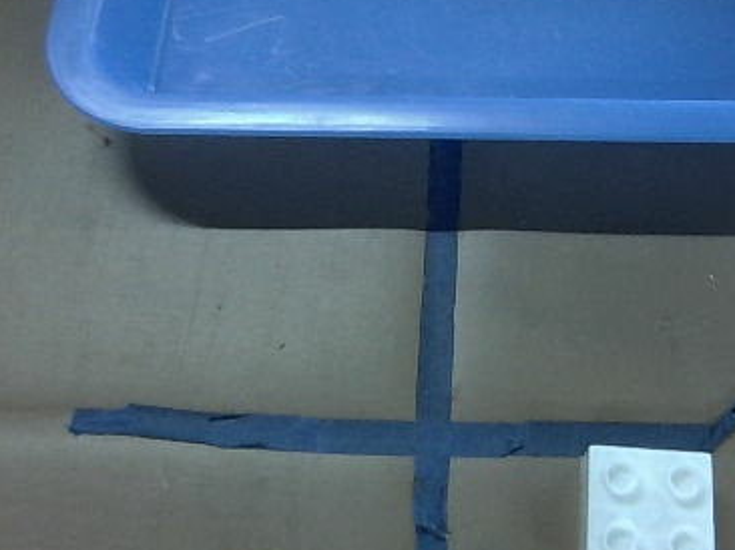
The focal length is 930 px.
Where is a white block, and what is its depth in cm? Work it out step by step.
Location: (649, 498)
Opposite edges: (584, 515), (714, 518)
Span in the image = √((714 - 584)² + (518 - 515)²) = 130 px
Physical span ≈ 3.3 cm
Depth = focal length · physical span / span in the image = 930 · 3.3 / 130 = 23.6 cm
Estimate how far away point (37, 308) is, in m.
0.276
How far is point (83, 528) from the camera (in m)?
0.251
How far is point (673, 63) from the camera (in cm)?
31.1
